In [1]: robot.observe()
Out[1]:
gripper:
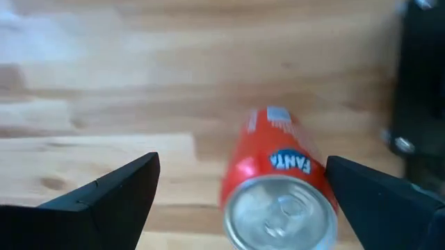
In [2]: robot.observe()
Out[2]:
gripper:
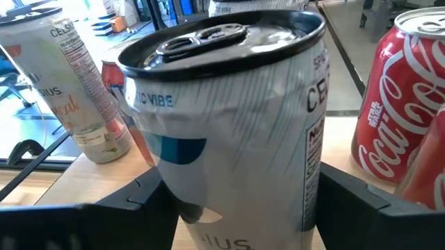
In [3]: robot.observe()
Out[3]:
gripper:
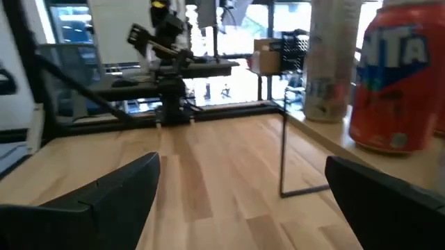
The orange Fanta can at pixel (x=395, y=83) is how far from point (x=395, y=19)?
5.0 centimeters
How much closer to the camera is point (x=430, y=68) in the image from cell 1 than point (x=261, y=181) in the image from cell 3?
25.9 centimeters
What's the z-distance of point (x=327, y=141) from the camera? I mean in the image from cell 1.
21.7 centimeters
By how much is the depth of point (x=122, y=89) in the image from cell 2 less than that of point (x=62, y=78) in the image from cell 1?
7.8 centimeters
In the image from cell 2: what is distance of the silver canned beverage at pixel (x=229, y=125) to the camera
5.3 centimeters
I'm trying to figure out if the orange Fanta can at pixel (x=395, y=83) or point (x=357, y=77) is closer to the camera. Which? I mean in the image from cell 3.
the orange Fanta can at pixel (x=395, y=83)
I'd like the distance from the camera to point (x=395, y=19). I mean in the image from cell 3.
17.6 centimeters
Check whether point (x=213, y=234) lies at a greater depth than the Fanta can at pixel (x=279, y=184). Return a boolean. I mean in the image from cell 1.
true
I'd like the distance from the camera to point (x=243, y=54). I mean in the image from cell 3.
368.1 centimeters
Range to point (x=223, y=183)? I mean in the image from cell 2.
6.3 centimeters
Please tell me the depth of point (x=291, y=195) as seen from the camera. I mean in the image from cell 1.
10.3 centimeters
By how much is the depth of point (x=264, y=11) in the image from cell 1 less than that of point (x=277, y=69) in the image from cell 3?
230.9 centimeters
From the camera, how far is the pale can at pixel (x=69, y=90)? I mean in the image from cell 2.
19.9 centimeters
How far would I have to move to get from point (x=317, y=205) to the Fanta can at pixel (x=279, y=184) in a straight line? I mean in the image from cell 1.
2.0 centimeters
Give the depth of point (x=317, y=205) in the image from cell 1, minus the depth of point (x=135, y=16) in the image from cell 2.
-480.8 centimeters
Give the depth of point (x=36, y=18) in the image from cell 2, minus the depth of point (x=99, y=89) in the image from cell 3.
-87.7 centimeters
